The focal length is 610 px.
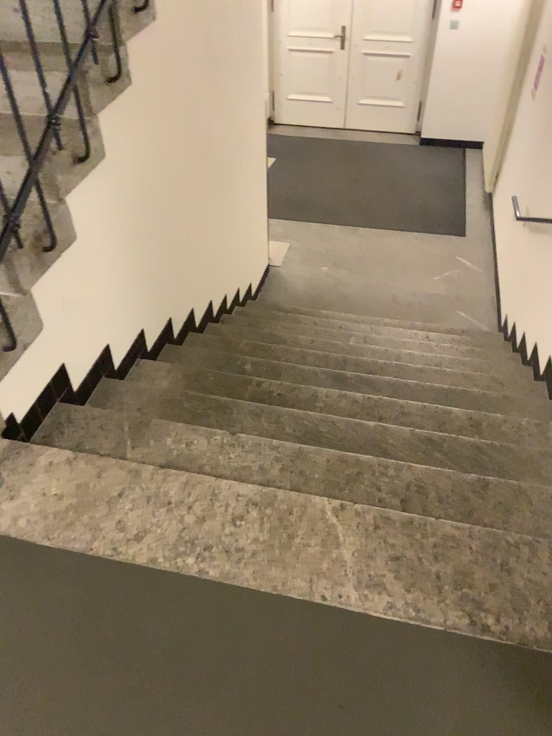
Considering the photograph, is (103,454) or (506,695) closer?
(506,695)

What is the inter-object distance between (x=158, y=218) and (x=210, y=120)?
831mm

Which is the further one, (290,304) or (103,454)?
(290,304)

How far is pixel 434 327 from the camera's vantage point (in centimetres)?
424

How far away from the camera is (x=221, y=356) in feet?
10.1

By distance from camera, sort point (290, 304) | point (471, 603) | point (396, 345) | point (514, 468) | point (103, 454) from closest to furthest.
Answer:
point (471, 603) → point (103, 454) → point (514, 468) → point (396, 345) → point (290, 304)

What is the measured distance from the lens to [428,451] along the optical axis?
215cm

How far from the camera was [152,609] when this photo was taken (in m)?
1.43

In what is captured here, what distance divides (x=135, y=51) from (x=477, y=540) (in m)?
2.06

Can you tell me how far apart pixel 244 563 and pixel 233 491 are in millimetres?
221

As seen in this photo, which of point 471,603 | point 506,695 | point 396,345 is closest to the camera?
point 506,695

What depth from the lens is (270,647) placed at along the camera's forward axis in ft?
4.46

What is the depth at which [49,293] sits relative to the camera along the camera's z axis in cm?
201

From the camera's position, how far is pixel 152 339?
298 cm

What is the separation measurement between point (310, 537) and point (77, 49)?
5.26 feet

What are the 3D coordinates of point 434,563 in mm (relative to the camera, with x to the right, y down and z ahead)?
(395, 504, 1509)

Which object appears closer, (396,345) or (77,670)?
(77,670)

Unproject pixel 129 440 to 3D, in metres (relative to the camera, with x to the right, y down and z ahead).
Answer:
(-0.48, 0.26, 2.02)

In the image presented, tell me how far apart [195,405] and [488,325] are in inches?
114

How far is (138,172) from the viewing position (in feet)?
8.34

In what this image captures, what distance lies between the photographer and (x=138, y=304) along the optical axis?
9.02 feet

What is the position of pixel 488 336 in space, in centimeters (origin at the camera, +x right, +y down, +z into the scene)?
(150, -17, 427)

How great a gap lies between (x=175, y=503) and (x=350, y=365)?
1687 mm
